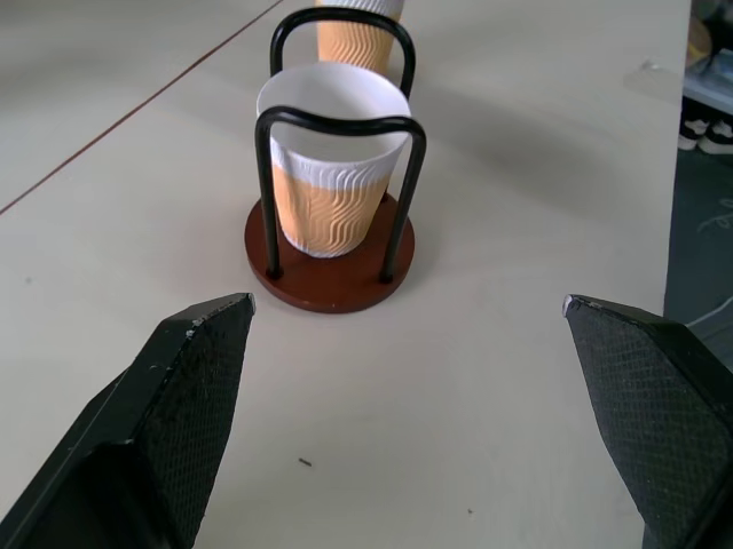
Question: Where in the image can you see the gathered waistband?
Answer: Gathered waistband not visible.

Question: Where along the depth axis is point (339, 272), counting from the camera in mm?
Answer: 265

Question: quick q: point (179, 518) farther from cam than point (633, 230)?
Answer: No.

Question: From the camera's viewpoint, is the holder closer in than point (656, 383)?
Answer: No.

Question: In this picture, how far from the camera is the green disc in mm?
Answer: Can't see any green disc.

